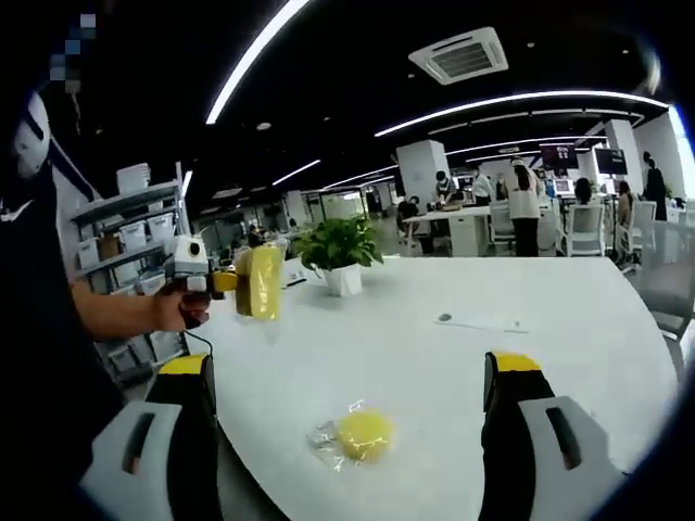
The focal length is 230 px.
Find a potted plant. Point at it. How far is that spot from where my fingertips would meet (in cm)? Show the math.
Where the fingertips would meet: at (368, 349), depth ≈ 12.8 cm
Potted plant: at (341, 244), depth ≈ 85.2 cm
Forward = object depth − fingertip depth = 85.2 − 12.8 = 72.4 cm
Right of the fingertips ≈ -3.9 cm
Down from the fingertips ≈ -9.8 cm
Distance = √(forward² + right² + down²) = √(72.4² + (-3.9)² + (-9.8)²) = 73.2 cm
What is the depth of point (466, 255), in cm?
285.2
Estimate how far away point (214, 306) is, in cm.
111.5
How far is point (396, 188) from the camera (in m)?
5.50
